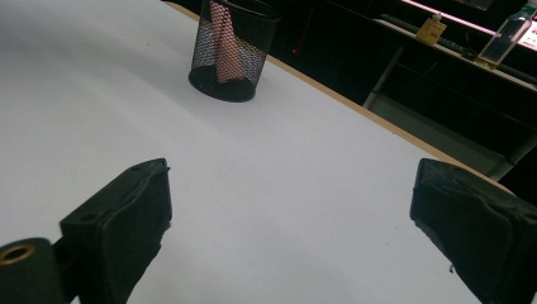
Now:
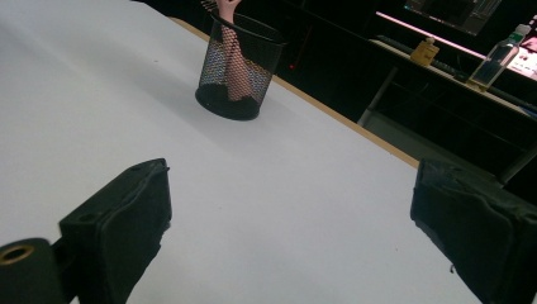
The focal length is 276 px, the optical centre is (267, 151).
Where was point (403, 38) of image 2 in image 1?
[408, 16]
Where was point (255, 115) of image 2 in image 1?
[251, 97]
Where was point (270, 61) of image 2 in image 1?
[264, 39]
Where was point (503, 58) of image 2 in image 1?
[514, 34]
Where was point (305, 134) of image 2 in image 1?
[305, 116]
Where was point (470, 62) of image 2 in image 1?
[479, 39]
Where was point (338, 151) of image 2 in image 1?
[339, 132]
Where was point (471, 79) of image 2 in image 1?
[480, 56]
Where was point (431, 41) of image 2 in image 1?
[437, 18]
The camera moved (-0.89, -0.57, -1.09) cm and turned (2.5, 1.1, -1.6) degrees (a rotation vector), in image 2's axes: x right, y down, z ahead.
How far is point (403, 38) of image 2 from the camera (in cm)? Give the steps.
Same point in image 1: (408, 16)
Lens distortion: small
Corrected for the turn = (408, 16) rotated by (-2.5, -1.1, 1.6) degrees = (402, 36)
Shift in y = 36 − 38 = -2 px, too small to triangulate
Depth ≈ 145.3 cm
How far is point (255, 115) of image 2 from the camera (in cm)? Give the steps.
Same point in image 1: (251, 97)
Lens distortion: small
Corrected for the turn = (251, 97) rotated by (-2.5, -1.1, 1.6) degrees = (247, 109)
Shift in x = 247 − 255 = -8 px, too small to triangulate
Depth ≈ 34.2 cm
